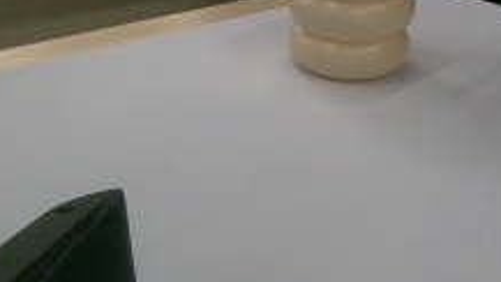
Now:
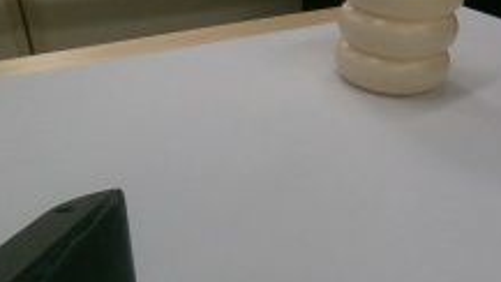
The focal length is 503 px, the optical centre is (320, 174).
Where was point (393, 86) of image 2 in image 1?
[351, 71]
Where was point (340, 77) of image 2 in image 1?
[295, 64]
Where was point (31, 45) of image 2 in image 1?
out of view
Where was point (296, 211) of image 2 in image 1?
[250, 214]
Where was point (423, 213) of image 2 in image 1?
[386, 207]
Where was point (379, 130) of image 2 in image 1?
[338, 119]
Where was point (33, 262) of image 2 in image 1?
on the gripper
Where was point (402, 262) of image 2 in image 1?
[365, 263]
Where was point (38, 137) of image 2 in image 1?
out of view
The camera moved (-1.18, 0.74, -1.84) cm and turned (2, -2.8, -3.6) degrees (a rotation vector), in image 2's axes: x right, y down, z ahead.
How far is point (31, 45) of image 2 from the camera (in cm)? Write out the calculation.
Match in image 1: out of view, so can't triangulate
Estimated depth ≈ 139.6 cm
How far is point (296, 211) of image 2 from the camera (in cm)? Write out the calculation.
Match in image 1: (250, 214)
Lens distortion: small
With the camera's turn undone = (250, 214) rotated by (-2, 2.8, 3.6) degrees = (272, 228)
Parallax in x = 272 - 296 = -24 px
Pixels from centre = 272 - 320 = -48 px
Depth = (focal length · move right - pixels from centre · move ahead) / parallax = (503 · (-1.18) - (-48) · (-1.84)) / (-24) = (-593.54 - 88.32) / (-24) = -681.86 / (-24) = 28.4 cm
